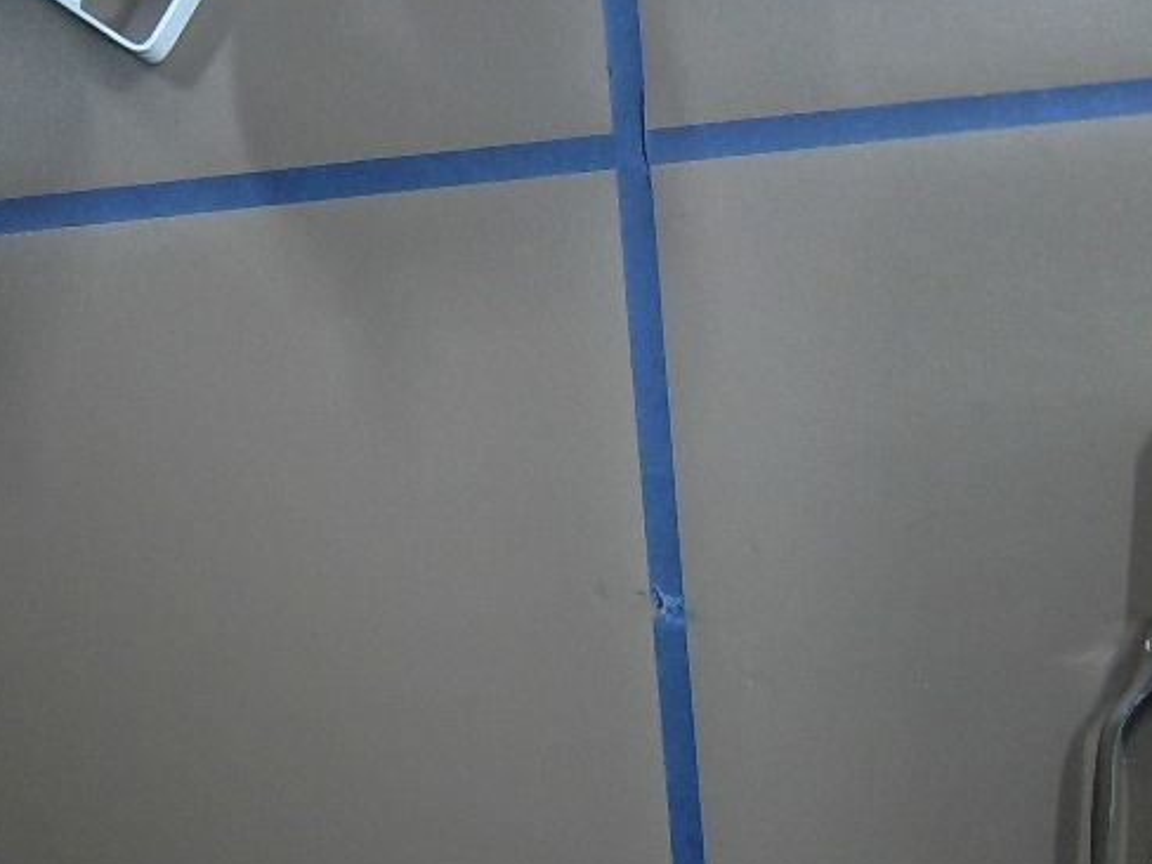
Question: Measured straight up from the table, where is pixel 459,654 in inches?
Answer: 0.0 inches.

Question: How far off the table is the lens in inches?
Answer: 12.7 inches.

